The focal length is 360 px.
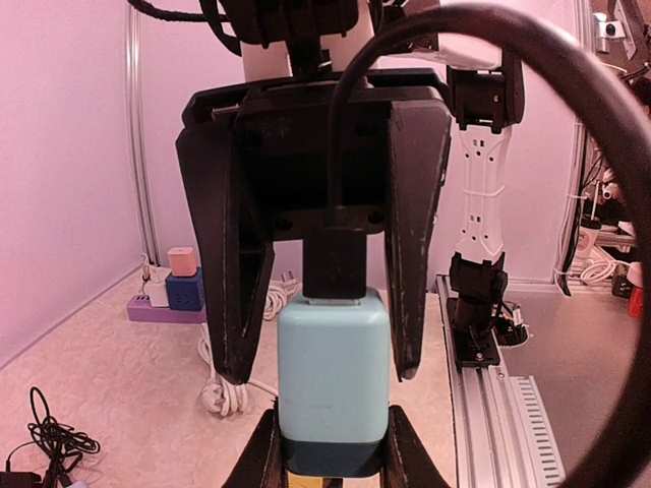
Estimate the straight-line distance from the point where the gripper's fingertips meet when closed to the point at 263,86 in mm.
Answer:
114

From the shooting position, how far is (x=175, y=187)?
33.01 inches

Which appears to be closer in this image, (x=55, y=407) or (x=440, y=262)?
(x=55, y=407)

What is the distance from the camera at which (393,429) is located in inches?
3.05

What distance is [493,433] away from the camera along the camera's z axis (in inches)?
14.15

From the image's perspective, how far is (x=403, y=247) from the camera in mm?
91

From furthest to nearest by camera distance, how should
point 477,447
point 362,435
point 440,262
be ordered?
point 440,262, point 477,447, point 362,435

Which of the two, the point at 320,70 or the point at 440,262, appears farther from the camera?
the point at 440,262

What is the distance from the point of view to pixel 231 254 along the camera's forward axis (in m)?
0.098

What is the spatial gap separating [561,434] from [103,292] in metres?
0.910

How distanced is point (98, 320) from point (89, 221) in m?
0.234

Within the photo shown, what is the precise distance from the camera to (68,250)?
620 mm

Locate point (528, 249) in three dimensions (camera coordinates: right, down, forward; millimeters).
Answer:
(443, 10, 706)

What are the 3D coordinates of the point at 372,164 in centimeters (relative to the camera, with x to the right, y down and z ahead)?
(1.6, -2.8, 12.1)

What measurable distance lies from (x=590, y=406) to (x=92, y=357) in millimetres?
761

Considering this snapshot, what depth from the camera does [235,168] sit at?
10.8cm

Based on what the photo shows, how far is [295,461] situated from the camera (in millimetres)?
76

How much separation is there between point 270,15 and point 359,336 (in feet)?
0.272

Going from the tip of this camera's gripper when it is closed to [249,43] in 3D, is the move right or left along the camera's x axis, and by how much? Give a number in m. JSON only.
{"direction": "left", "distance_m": 0.023}

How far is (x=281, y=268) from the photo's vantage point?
840 millimetres

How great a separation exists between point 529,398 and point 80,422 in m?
0.603

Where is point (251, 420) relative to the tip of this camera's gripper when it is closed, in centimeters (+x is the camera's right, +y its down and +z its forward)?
(-9.3, 16.5, 30.6)

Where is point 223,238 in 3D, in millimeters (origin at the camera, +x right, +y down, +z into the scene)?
(-29, -2, 97)

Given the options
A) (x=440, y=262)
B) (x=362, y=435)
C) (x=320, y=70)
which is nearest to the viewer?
(x=362, y=435)

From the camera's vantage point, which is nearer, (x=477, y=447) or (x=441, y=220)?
(x=477, y=447)

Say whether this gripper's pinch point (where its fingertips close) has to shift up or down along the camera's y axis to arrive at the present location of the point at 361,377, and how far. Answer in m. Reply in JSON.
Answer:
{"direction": "up", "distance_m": 0.022}

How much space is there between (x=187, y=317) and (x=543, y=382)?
1.925ft
